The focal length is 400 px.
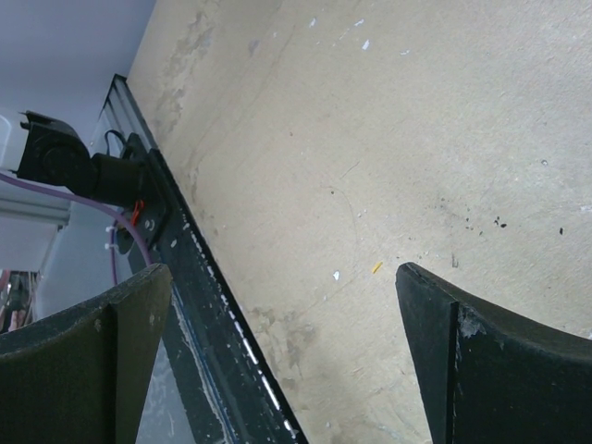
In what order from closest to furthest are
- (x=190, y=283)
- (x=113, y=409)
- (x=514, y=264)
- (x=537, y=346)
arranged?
1. (x=537, y=346)
2. (x=113, y=409)
3. (x=514, y=264)
4. (x=190, y=283)

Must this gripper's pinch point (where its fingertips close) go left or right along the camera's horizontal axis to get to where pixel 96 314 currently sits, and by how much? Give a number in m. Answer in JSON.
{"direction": "left", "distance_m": 0.042}

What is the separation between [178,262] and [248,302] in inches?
5.13

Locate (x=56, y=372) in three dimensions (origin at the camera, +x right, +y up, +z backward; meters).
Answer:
(-0.046, -0.029, -0.075)

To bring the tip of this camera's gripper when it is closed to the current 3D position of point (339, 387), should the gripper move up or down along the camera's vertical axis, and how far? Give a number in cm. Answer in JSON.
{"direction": "down", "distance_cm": 8.9}

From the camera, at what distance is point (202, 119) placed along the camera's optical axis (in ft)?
1.482

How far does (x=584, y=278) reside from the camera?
0.566 feet

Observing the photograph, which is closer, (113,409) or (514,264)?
(113,409)

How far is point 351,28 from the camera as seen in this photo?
29.9 centimetres

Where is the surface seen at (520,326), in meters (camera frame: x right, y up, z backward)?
(0.048, -0.023, -0.087)

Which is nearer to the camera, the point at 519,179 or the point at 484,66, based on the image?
the point at 519,179

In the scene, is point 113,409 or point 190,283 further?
point 190,283

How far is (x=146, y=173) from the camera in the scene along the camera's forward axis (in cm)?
51.3

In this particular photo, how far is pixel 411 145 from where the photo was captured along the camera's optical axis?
246mm

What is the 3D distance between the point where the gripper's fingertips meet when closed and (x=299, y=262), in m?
0.154

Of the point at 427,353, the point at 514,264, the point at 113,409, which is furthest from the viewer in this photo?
the point at 514,264

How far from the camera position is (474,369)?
89 mm

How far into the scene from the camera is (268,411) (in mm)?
297

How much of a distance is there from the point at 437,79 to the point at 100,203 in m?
0.427

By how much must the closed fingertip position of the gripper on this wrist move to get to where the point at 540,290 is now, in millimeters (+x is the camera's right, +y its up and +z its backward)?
(117, -14, -35)

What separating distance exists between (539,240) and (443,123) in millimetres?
85

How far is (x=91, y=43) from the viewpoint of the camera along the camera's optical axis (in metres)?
0.652

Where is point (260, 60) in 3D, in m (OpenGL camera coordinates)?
(-0.034, 0.155, -0.383)

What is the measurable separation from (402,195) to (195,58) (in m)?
0.360

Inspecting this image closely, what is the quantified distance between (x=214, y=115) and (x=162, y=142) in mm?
128

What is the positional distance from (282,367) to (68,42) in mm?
635

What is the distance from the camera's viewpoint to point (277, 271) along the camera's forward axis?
319mm
